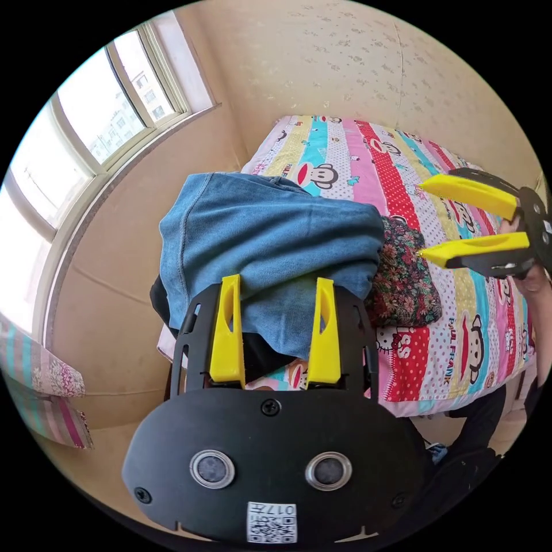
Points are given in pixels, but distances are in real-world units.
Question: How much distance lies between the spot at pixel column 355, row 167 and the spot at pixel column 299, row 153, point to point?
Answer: ~260 mm.

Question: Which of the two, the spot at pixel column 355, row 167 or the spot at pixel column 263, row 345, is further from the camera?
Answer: The spot at pixel column 355, row 167.

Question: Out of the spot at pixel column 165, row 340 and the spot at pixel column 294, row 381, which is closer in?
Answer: The spot at pixel column 294, row 381.

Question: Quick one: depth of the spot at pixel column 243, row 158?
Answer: ~1164 mm.

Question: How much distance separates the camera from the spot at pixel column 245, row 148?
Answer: ~1148 mm.

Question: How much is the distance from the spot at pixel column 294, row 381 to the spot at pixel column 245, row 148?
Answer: ~1668 mm.

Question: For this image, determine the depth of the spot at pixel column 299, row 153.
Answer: ~595 mm.

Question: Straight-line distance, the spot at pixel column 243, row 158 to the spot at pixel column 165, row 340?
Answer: ~1476 mm.

